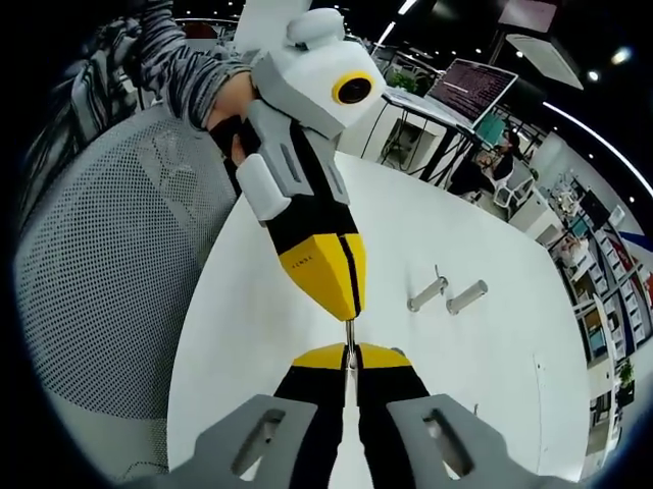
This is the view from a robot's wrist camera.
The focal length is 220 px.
1. Camera-to-pixel (464,234) range in cm? Tell me briefly.
It's about 40.9 centimeters away.
2. Between pixel (285,113) and pixel (340,267), what's the distance in cm? Tell me briefly.
9.7 centimeters
3. Can you tell me whether pixel (308,314) or pixel (340,267) is closer to the camera? Tell me briefly.
That would be pixel (340,267).
